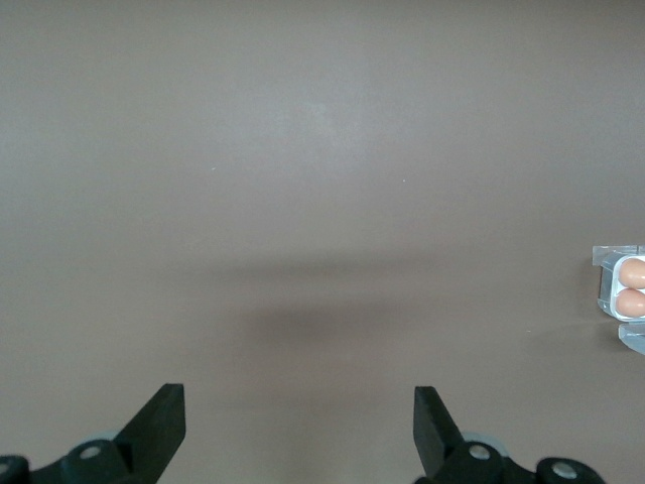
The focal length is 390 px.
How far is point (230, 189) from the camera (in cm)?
56.3
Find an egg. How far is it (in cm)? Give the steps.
Location: (630, 299)
Endpoints: (630, 288), (630, 317)
Size in the image = 317 − 288 = 29 px
Physical size ≈ 4.1 cm
Distance = focal length × physical size / size in the image = 390 × 4.1 / 29 = 55.1 cm
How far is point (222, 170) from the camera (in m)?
0.558
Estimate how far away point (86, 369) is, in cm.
60.5
